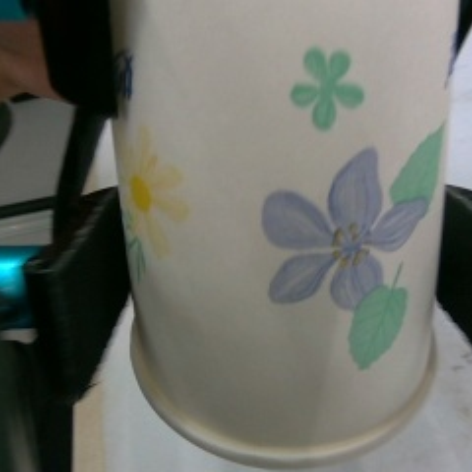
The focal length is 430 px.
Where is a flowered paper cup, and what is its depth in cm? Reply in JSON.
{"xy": [280, 126], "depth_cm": 6.4}
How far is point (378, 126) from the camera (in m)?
0.07
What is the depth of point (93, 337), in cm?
8.6
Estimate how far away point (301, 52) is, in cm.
6.1
